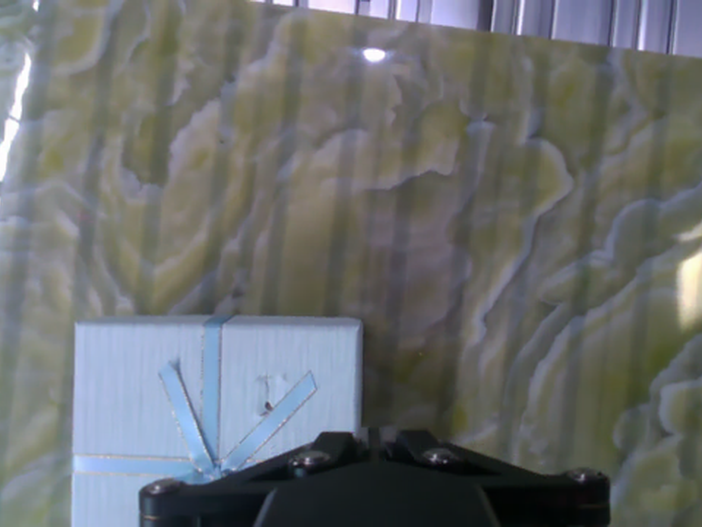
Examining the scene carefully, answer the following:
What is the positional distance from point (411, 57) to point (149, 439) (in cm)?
27.4

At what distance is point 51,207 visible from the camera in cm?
42.8

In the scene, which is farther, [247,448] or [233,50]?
[233,50]

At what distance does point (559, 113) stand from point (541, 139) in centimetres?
2.0

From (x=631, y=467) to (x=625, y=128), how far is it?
21.8 cm

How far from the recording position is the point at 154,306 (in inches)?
16.79

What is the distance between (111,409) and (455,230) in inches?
8.82

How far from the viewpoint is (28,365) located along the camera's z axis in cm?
42.9

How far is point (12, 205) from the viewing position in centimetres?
42.9

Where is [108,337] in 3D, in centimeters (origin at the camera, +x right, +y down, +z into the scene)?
(-12.5, 3.8, 35.2)

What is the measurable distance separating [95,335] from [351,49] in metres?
0.23

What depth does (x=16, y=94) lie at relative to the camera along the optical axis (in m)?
0.43

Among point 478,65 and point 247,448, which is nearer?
point 247,448

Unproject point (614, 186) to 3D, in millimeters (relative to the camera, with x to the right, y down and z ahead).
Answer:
(170, -49, 417)

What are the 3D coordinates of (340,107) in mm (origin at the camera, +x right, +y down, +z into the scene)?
(-7, -100, 423)

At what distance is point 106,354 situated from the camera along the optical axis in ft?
1.15

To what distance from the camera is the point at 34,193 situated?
42.9cm

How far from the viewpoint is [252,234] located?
0.42 metres

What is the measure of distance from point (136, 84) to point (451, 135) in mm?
202

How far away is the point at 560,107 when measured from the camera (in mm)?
418

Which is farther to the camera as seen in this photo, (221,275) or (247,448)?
(221,275)
